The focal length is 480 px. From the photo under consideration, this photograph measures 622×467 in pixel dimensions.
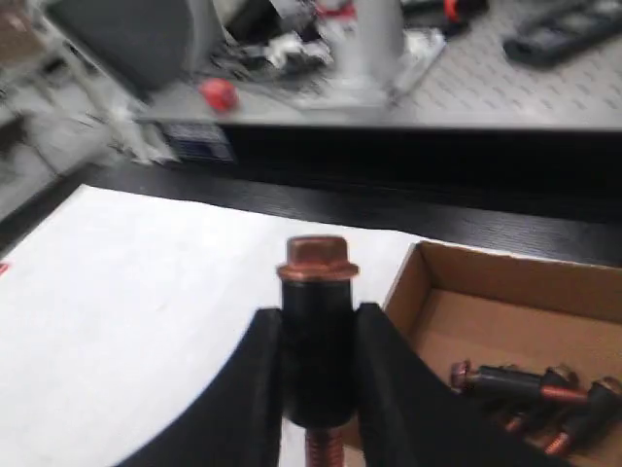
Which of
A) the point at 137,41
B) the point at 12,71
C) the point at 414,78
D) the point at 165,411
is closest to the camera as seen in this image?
the point at 165,411

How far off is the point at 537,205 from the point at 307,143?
269mm

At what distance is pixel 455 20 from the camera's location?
0.653m

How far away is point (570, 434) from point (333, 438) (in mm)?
220

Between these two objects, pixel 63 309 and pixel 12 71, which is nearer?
pixel 63 309

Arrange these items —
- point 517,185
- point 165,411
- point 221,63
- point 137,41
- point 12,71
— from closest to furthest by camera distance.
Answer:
point 165,411 < point 517,185 < point 221,63 < point 137,41 < point 12,71

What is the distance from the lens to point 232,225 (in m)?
0.533

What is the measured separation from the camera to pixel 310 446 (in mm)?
109

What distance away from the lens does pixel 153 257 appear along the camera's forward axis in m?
0.533

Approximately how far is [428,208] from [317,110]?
194 millimetres

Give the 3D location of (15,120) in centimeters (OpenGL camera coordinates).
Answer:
(-149.9, 46.2, -240.0)

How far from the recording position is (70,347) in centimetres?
45.6

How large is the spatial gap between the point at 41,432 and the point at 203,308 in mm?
157

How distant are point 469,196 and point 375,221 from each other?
0.093m

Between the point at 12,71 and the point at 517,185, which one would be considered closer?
the point at 517,185

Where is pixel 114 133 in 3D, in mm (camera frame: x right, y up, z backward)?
(-1004, 394, -2393)

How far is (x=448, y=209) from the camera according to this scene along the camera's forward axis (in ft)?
1.488

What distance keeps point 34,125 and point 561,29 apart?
8.164 feet

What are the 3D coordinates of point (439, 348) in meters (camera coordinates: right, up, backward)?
(0.086, -0.095, -0.334)

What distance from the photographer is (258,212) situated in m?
0.549

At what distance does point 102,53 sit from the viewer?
3.990 feet

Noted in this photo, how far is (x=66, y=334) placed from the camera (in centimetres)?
47.3

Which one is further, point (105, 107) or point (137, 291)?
point (105, 107)
